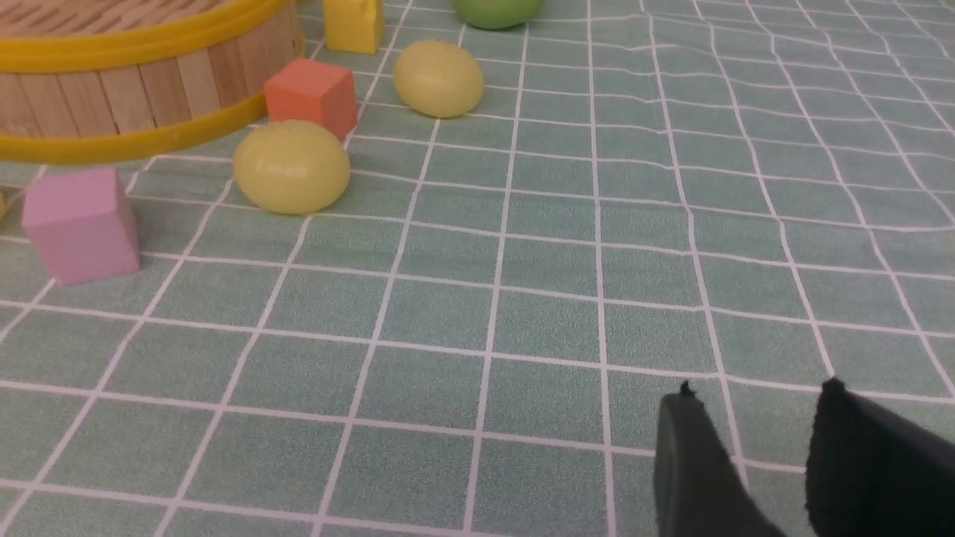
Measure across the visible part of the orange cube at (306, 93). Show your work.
Real size ≈ 5.3 cm
Edges: (266, 83), (358, 108)
Size in pixels = √((358 − 266)² + (108 − 83)²) = 95 px
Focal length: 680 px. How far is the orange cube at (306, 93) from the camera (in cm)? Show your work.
Depth = focal length × real size / size in pixels = 680 × 5.3 / 95 = 37.9 cm
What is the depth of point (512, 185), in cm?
36.4
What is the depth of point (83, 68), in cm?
33.2
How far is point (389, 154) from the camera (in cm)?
38.8
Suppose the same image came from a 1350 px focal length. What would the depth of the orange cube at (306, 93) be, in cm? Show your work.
Depth = focal length × real size / size in pixels = 1350 × 5.3 / 95 = 75.3 cm
